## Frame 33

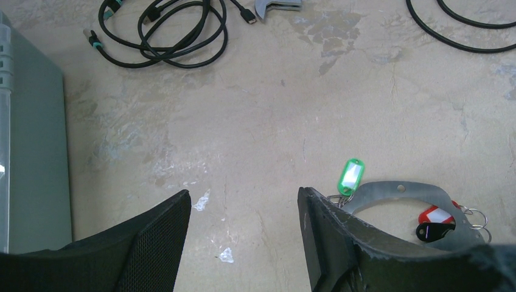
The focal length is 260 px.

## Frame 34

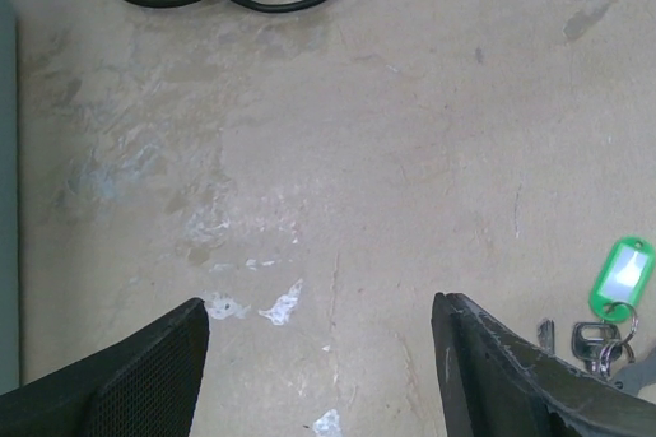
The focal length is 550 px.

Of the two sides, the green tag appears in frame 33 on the right.
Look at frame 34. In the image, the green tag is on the right.
